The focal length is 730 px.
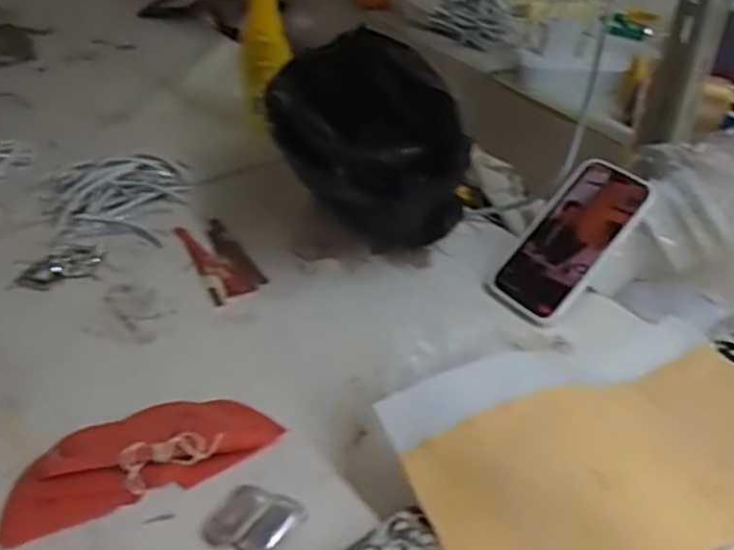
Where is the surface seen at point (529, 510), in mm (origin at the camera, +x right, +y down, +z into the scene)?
(106, 153, 476)

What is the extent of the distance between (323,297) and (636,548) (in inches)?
14.48

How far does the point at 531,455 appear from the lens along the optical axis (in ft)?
1.641

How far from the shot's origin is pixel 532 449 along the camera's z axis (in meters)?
0.503

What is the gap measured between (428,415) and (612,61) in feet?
2.106

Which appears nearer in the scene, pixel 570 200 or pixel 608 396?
pixel 608 396

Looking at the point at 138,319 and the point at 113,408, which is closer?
the point at 113,408

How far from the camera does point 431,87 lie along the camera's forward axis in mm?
727

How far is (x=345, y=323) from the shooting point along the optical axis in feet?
2.249

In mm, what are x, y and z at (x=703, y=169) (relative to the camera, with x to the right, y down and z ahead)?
(315, -99, 681)

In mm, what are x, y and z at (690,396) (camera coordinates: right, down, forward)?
(260, 98, 586)

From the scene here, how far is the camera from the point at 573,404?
541mm

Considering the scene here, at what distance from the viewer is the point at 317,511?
1.704 ft

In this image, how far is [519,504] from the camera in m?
0.478

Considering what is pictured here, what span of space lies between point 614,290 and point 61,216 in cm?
58.9

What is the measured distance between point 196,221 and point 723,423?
1.833 feet

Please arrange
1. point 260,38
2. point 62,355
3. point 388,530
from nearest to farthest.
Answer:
point 388,530 → point 62,355 → point 260,38

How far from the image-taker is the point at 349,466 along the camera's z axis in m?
0.555

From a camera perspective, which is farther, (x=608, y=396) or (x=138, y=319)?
(x=138, y=319)

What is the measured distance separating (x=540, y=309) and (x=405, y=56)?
0.990 feet

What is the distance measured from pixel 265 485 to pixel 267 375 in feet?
0.382

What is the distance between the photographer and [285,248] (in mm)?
772

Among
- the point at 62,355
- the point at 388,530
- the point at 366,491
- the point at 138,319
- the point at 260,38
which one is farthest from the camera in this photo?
the point at 260,38
